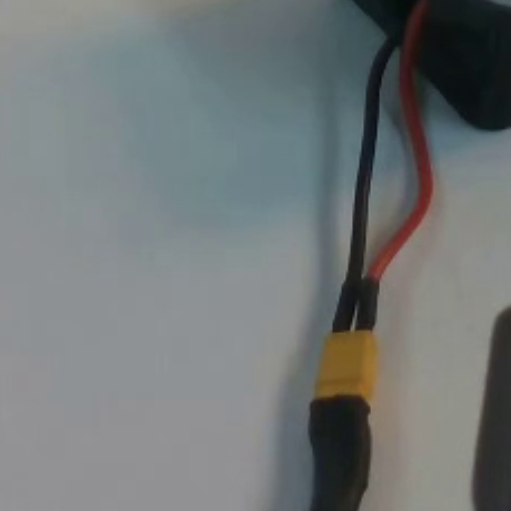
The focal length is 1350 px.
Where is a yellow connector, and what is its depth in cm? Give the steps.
Pixel: (353, 351)
Endpoints: (323, 363), (379, 366)
Size in pixels = √((379 - 323)² + (366 - 363)²) = 56 px
True size ≈ 1.0 cm
Distance = focal length × true size / size in pixels = 1350 × 1.0 / 56 = 24.1 cm
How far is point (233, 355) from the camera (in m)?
0.268
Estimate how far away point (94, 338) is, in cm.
27.4
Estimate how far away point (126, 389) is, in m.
0.264
